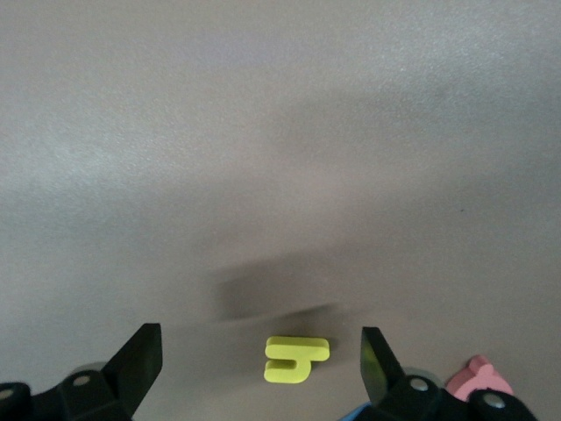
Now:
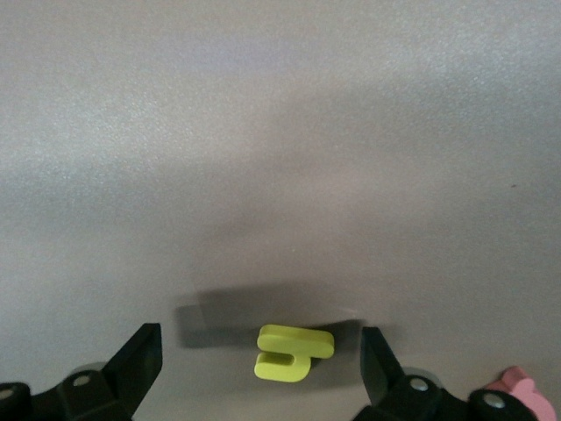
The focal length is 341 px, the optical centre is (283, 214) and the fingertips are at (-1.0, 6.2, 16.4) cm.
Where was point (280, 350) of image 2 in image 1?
[285, 357]
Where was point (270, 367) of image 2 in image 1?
[277, 372]
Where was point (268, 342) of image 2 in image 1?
[274, 351]
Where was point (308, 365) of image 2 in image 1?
[309, 368]
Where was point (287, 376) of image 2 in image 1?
[292, 378]
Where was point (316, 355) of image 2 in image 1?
[315, 359]
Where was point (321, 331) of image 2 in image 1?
[319, 338]
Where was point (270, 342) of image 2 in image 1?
[276, 351]
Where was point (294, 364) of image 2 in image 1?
[297, 368]
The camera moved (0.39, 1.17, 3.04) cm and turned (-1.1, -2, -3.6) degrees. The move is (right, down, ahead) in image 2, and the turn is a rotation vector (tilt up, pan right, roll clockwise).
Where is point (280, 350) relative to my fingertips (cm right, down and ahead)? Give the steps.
Match in image 1: (285, 357)
Lens distortion: small
Without the rotation = (285, 357) rotated by (1.1, 2, 3.6) degrees = (288, 350)
Shift in x = 288 − 280 = 8 px, too small to triangulate
Depth ≈ 14.8 cm
Right of the camera = (x − centre x) × depth ÷ focal length = (280 − 283) × 14.8 ÷ 341 = -0.1 cm
Down from the camera = (y − centre y) × depth ÷ focal length = (350 − 214) × 14.8 ÷ 341 = 5.9 cm
Offset = (right, down, depth) − fingertips = (-0.1, 5.9, 14.8) − (-1.0, 6.2, 16.4) = (0.9, -0.3, -1.6) cm
Would the fingertips close on that exact spot? yes
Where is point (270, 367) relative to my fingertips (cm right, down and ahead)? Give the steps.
Match in image 1: (277, 372)
Lens distortion: small
Without the rotation = (277, 372) rotated by (1.1, 2, 3.6) degrees = (279, 364)
Shift in x = 279 − 270 = 9 px, too small to triangulate
Depth ≈ 15.1 cm
Right of the camera = (x − centre x) × depth ÷ focal length = (270 − 283) × 15.1 ÷ 341 = -0.6 cm
Down from the camera = (y − centre y) × depth ÷ focal length = (367 − 214) × 15.1 ÷ 341 = 6.8 cm
Offset = (right, down, depth) − fingertips = (-0.6, 6.8, 15.1) − (-1.0, 6.2, 16.4) = (0.4, 0.6, -1.3) cm
Would the fingertips close on that exact spot? yes
